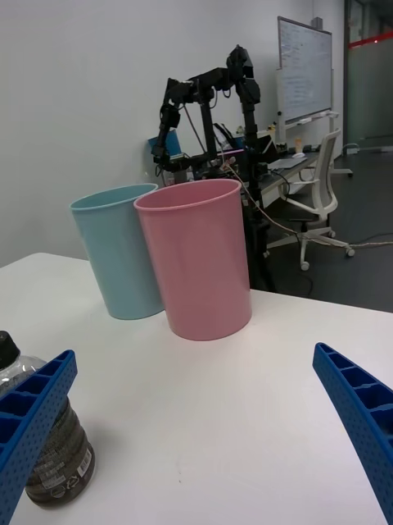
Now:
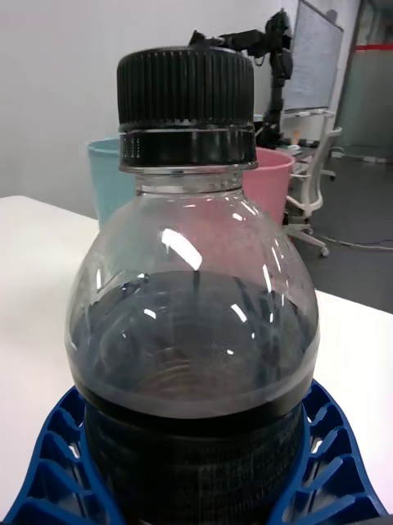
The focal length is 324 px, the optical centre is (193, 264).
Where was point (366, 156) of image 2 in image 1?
[384, 146]
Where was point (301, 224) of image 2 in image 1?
[322, 228]
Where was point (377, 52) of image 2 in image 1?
[373, 44]
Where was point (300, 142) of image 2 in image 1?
[305, 149]
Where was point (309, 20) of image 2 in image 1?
[293, 34]
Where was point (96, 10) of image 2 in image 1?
[89, 76]
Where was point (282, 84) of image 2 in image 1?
[252, 108]
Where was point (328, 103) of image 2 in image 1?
[331, 104]
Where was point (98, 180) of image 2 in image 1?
[83, 234]
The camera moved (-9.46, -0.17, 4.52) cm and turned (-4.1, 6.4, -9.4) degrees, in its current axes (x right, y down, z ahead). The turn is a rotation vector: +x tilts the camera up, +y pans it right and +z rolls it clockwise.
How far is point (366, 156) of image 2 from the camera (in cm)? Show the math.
Match in image 1: (384, 146)
Lens distortion: small
Without the rotation = (384, 146) rotated by (4.1, -6.4, 9.4) degrees = (360, 156)
Parallax in x = 360 - 366 = -6 px, too small to triangulate
Depth: about 602.1 cm
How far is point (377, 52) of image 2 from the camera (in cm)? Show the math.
Match in image 1: (373, 44)
Lens distortion: too large to triangulate
Depth: about 539.1 cm
